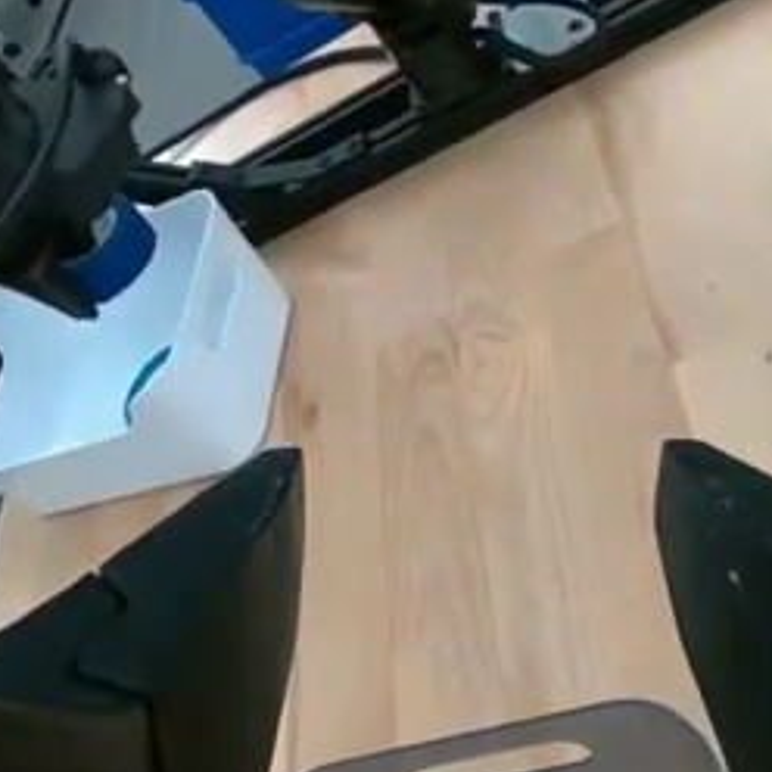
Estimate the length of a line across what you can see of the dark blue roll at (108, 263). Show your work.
True size ≈ 4.4 cm
Opposite edges: (87, 292), (143, 217)
Size in the image = sqrt((143 - 87)^2 + (292 - 217)^2) = 94 px
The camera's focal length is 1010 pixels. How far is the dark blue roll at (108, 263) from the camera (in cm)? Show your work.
Distance = focal length * true size / size in the image = 1010 * 4.4 / 94 = 47.3 cm
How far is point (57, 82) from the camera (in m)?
0.42
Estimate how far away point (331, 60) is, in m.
0.73
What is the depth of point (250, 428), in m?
0.53
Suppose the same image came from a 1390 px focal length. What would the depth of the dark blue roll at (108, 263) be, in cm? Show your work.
Distance = focal length * true size / size in the image = 1390 * 4.4 / 94 = 65.1 cm
